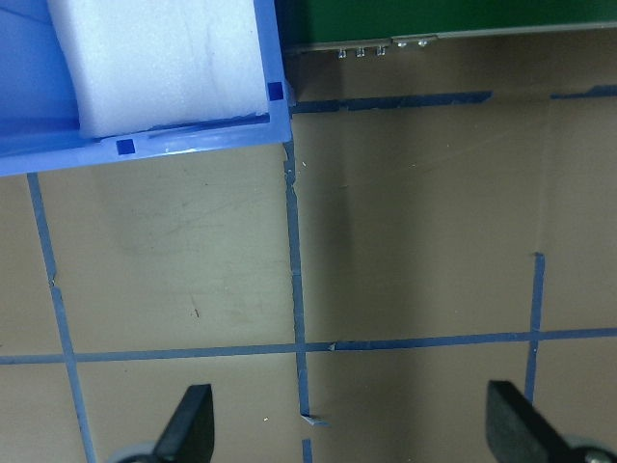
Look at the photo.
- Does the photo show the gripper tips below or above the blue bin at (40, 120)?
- Below
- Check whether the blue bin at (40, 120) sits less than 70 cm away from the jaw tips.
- Yes
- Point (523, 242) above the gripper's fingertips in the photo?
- Yes
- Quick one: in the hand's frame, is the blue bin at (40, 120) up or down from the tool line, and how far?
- Up: 12.1 cm
